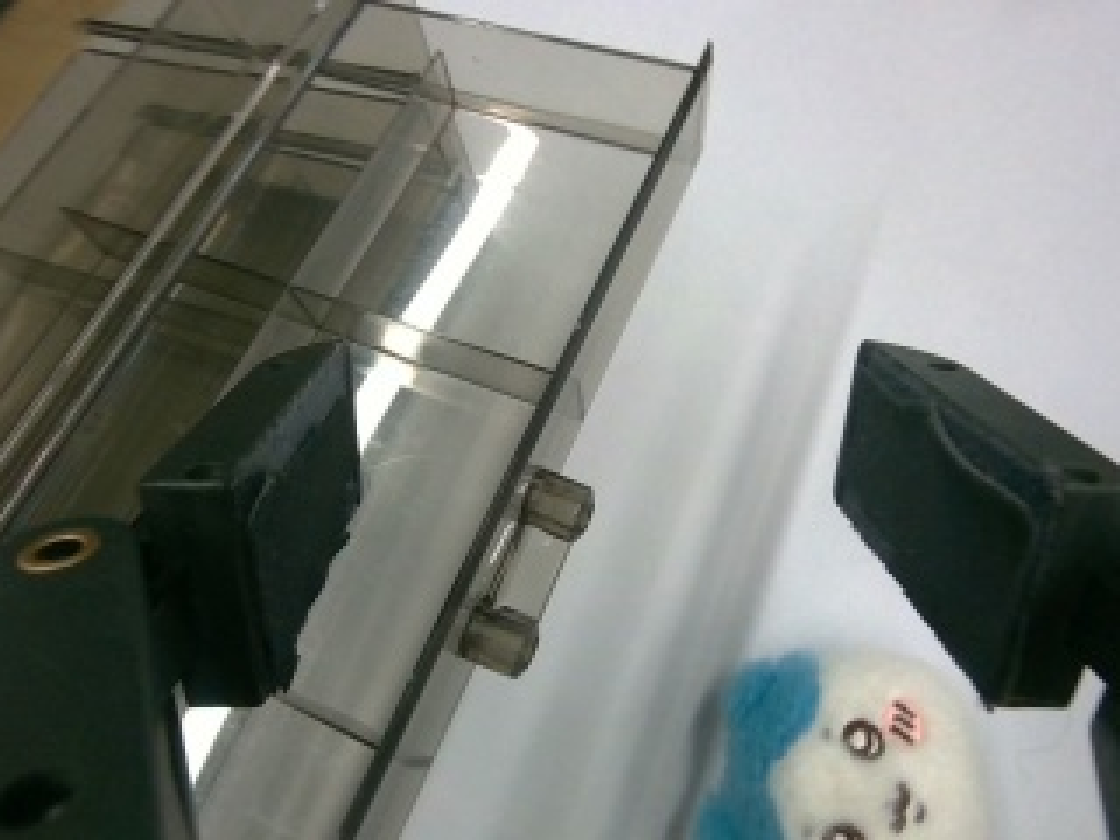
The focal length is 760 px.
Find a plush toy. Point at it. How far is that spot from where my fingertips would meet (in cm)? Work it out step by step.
Where the fingertips would meet: at (614, 434), depth ≈ 11.2 cm
Plush toy: at (852, 757), depth ≈ 15.7 cm
Forward = object depth - fingertip depth = 15.7 - 11.2 = 4.5 cm
Right of the fingertips ≈ 5.4 cm
Down from the fingertips ≈ 6.8 cm
Straight-line distance = sqrt(forward^2 + right^2 + down^2) = sqrt(4.5^2 + 5.4^2 + 6.8^2) = 9.8 cm
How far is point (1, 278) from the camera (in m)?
0.232
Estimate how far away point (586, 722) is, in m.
0.198
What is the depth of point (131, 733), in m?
0.052
